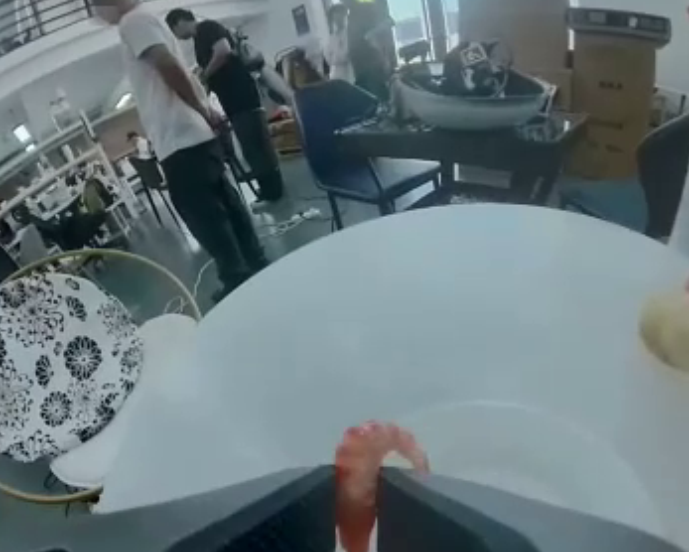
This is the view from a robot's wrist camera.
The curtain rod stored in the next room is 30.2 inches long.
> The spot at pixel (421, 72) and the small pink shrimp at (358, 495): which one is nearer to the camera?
the small pink shrimp at (358, 495)
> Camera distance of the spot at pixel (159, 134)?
41.8 inches
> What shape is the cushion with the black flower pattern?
Roughly round
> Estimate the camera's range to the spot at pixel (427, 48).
29.2 inches
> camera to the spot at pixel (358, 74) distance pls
104.0 inches
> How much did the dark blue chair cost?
I can't tell the chair's price from the photo.
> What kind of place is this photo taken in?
It's a busy indoor room, like a workshop or office, with chairs, tables and people standing about.
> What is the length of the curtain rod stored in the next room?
30.2 inches
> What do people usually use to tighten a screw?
A screwdriver
